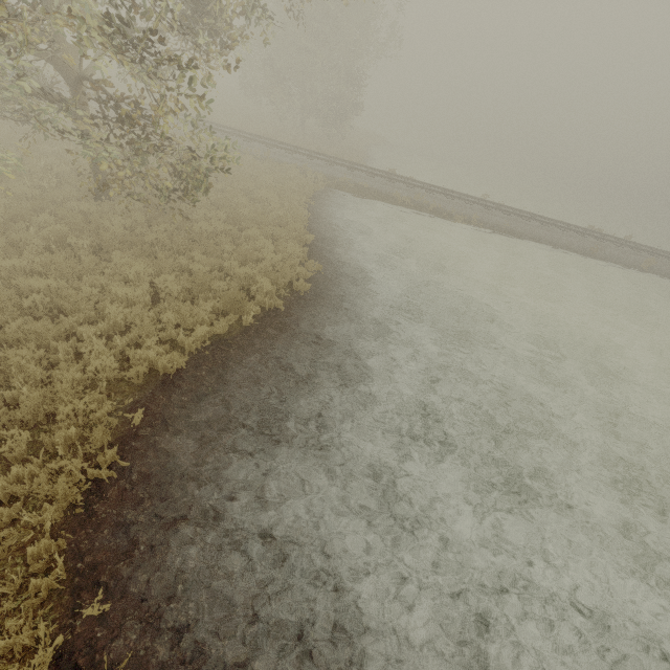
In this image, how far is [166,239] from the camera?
10.5 m

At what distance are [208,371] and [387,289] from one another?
23.9 feet

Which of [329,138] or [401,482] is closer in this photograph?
[401,482]

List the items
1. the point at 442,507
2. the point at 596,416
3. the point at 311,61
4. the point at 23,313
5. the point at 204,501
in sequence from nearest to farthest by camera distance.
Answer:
the point at 204,501 < the point at 442,507 < the point at 23,313 < the point at 596,416 < the point at 311,61

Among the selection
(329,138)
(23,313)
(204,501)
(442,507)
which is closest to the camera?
(204,501)

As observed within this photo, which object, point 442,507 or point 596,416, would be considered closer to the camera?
point 442,507

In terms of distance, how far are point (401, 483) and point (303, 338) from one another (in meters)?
4.23

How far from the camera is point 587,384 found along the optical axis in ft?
35.6

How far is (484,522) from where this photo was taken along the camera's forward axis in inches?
244

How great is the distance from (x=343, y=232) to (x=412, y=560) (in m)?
13.1

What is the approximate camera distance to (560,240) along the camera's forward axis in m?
22.6

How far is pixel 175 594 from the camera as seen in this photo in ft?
14.1

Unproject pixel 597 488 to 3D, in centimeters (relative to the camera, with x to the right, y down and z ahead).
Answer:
(591, 346, 755)

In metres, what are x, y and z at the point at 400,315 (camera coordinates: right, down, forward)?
(2.16, -0.64, 11.05)

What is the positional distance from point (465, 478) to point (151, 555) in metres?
5.63

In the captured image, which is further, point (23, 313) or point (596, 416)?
point (596, 416)

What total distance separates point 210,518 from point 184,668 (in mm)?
1624

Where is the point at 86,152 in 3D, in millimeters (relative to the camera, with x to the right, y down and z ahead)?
(-5578, -4098, 7516)

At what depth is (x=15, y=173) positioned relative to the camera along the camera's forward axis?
11031mm

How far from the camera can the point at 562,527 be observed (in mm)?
6562

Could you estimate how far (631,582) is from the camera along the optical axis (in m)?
6.06

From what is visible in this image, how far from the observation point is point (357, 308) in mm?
10680

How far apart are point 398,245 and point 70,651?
15888mm
